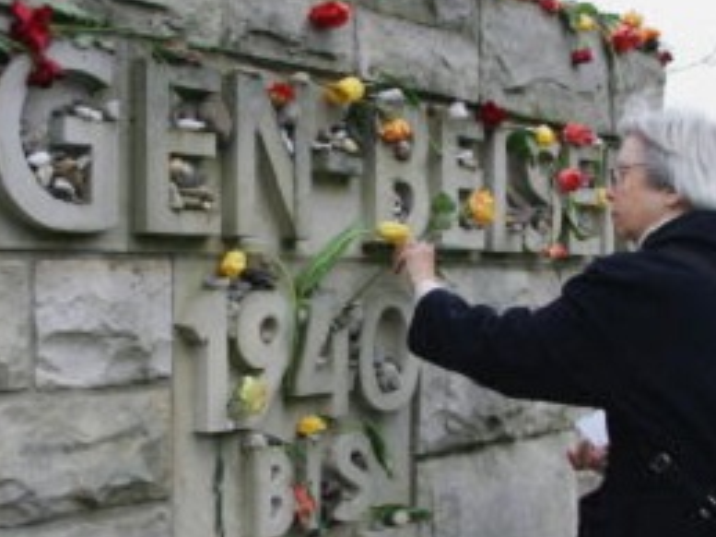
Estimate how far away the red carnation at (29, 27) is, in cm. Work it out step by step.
Opposite edges: (33, 3), (33, 54)
Physical size ≈ 9.6 cm
Size in pixels = 54 - 3 = 51 px
Focal length ≈ 1170 px
Distance from the camera = focal length · physical size / size in pixels = 1170 · 9.6 / 51 = 220.2 cm
